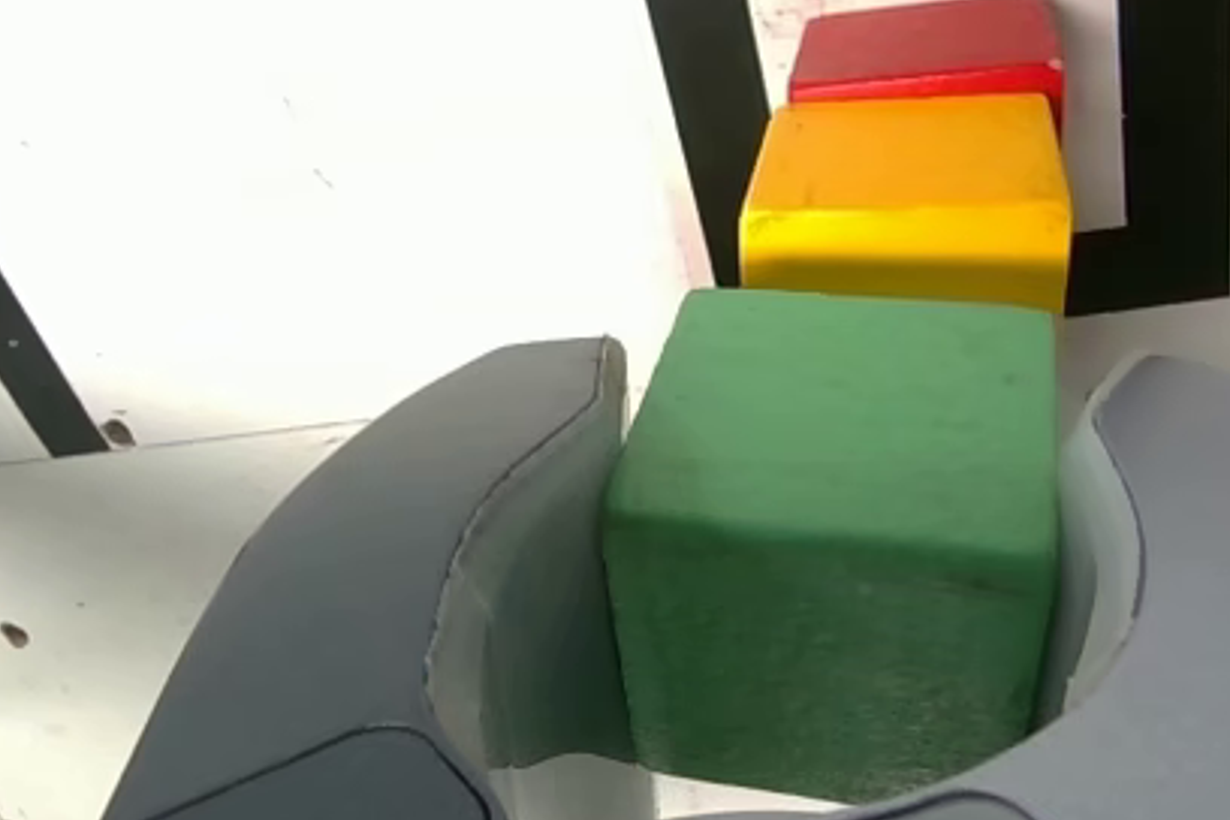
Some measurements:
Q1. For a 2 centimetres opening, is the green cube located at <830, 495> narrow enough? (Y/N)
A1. N.

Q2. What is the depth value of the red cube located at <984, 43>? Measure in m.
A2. About 0.181 metres from the camera.

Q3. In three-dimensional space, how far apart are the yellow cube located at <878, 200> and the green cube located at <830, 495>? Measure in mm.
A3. 58 millimetres or so.

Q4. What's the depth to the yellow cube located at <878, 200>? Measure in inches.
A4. The camera is 5.8 inches from the yellow cube located at <878, 200>.

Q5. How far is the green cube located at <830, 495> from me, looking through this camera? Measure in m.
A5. 0.105 metres or so.

